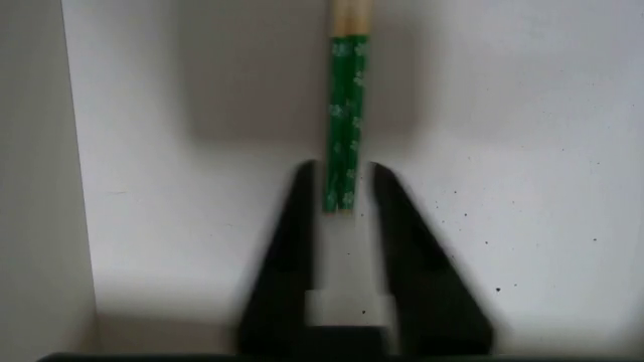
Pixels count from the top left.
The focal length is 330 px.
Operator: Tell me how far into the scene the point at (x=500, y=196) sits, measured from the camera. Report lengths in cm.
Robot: Roughly 15.8 centimetres from the viewpoint.
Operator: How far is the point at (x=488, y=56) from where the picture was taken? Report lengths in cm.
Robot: The camera is 13.4 centimetres from the point at (x=488, y=56).
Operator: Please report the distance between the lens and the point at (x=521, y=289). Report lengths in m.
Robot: I'd estimate 0.181 metres.
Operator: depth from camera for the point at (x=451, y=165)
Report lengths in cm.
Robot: The depth is 14.9 centimetres.
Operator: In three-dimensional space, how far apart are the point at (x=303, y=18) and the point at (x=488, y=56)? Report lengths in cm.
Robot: ~7.7 centimetres
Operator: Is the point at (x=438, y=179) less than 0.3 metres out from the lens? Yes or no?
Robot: Yes.
